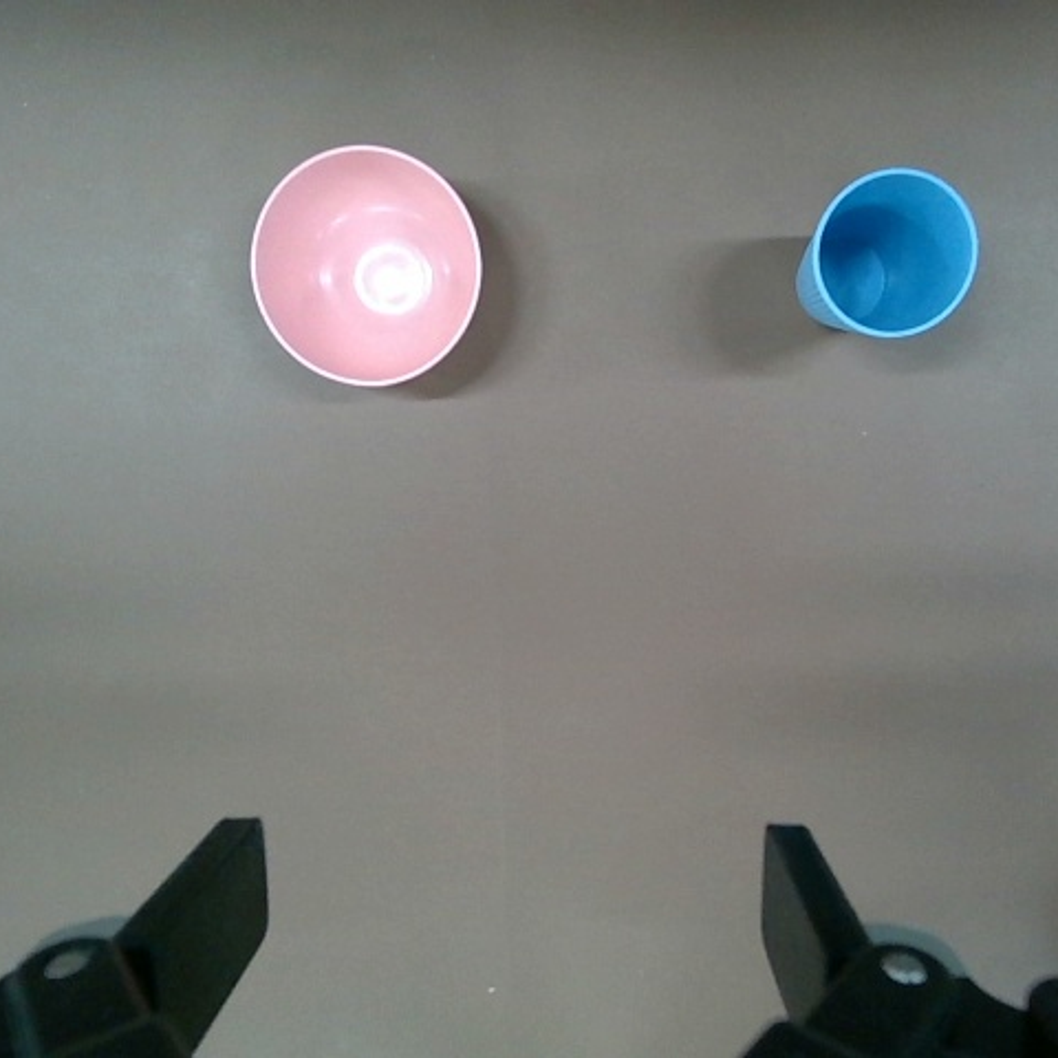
Q: narrower than 270 millimeters, the pink bowl?
A: Yes
Q: What's the z-distance of the blue cup near <893, 252> from the camera?
A: 507 millimeters
Q: What's the distance to the pink bowl from the camera position?
A: 532 millimeters
